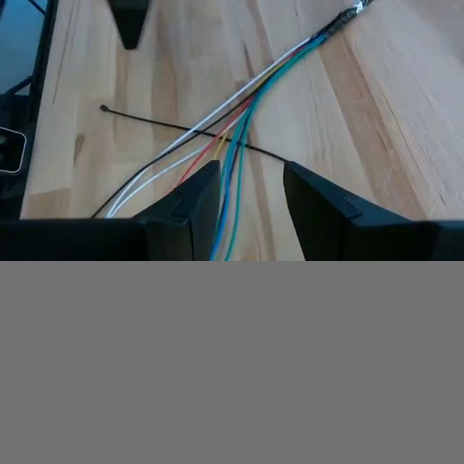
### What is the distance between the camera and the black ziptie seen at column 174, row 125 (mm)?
The camera is 228 mm from the black ziptie seen at column 174, row 125.

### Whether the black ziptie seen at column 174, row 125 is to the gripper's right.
nope

